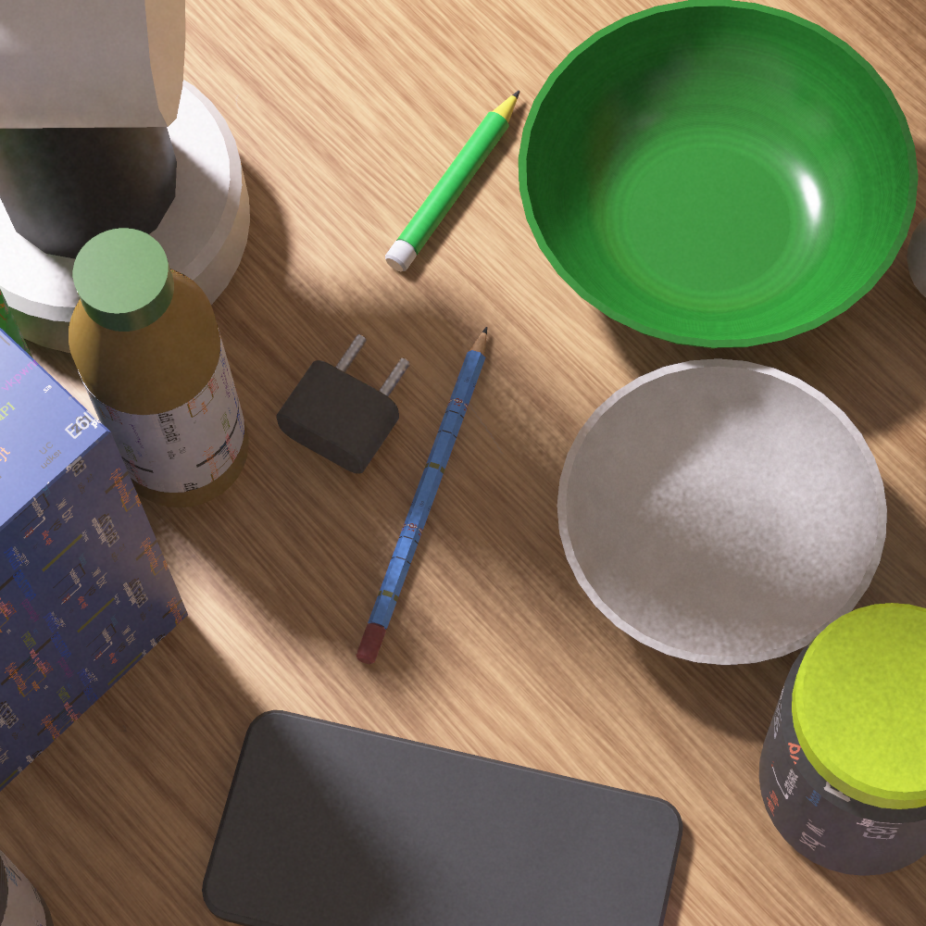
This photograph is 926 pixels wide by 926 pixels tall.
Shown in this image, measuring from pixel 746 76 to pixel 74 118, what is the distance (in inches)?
10.99

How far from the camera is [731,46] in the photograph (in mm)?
876

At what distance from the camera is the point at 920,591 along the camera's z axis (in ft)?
2.686

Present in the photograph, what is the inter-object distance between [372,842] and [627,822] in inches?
3.43

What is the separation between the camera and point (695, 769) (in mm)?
796

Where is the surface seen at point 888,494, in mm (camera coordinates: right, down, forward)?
(155, 11, 833)

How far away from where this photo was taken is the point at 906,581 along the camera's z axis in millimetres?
820

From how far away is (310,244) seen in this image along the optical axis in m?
0.879

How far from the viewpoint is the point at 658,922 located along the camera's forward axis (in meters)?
0.768

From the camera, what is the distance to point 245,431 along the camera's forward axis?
84.0 centimetres

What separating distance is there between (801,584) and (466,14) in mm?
273

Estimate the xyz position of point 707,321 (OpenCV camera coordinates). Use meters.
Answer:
(0.091, -0.052, 0.851)

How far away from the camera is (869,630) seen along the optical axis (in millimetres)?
709

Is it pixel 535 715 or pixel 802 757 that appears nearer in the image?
pixel 802 757

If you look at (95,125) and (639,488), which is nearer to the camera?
(95,125)

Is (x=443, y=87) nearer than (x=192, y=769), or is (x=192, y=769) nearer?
(x=192, y=769)

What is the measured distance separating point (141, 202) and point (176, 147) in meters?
0.043
